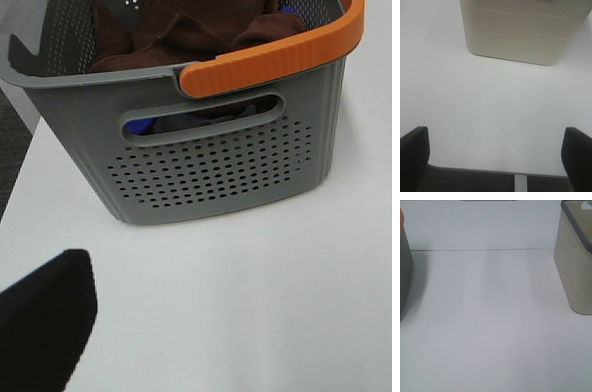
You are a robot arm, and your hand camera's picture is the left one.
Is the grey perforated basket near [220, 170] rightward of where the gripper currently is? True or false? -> False
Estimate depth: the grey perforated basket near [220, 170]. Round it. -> 0.37 m
